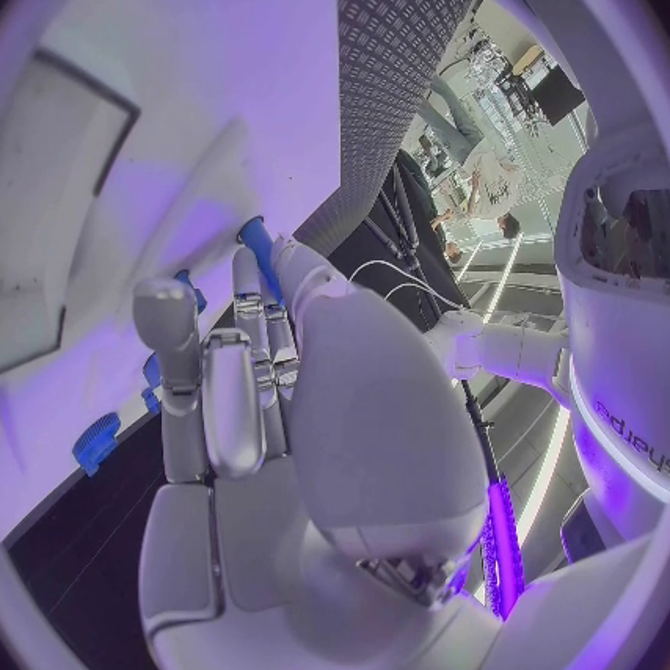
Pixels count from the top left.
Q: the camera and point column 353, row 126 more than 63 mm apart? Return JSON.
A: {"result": true}
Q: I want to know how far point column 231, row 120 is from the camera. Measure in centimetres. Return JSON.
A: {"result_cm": 5.5}
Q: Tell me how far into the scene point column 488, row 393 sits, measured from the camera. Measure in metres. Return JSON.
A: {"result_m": 3.046}
